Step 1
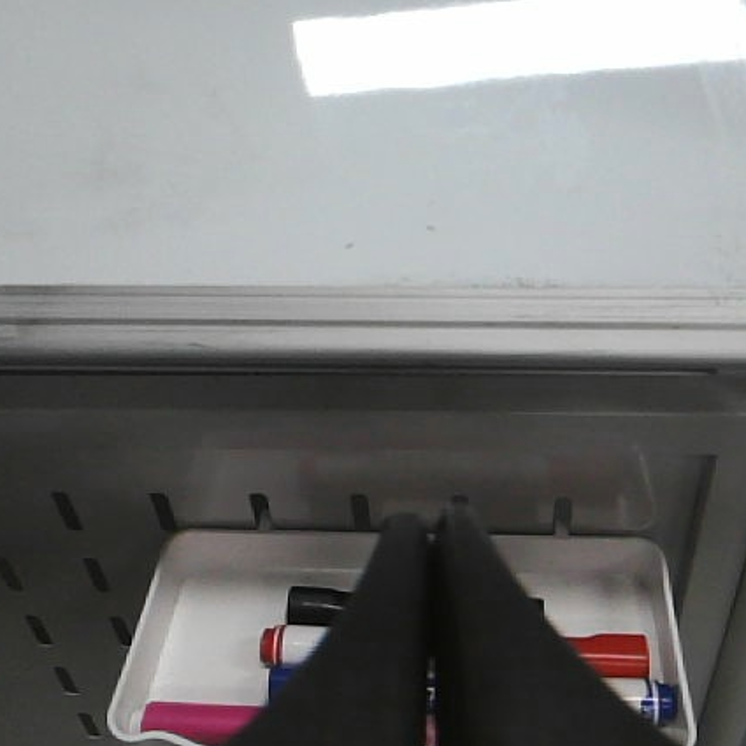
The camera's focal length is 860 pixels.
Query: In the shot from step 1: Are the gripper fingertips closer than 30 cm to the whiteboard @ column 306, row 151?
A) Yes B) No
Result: A
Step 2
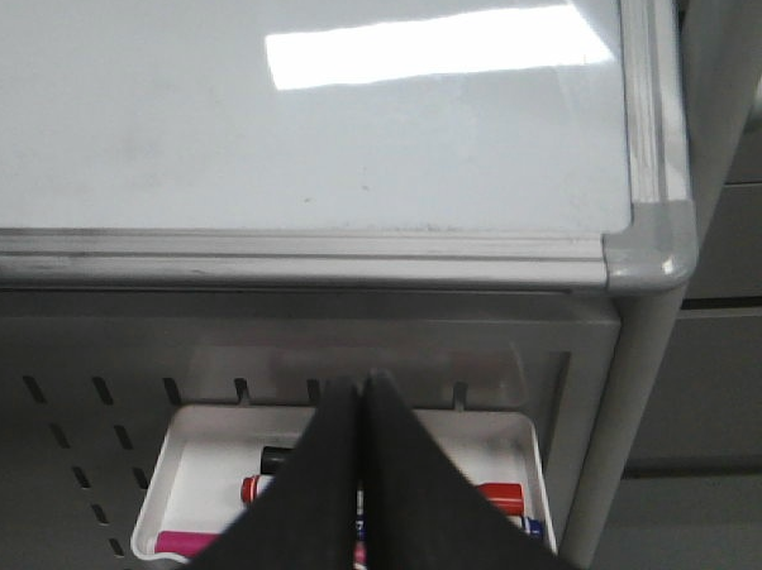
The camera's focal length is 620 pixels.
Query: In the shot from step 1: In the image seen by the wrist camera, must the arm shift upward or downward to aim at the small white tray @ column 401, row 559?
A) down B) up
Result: B
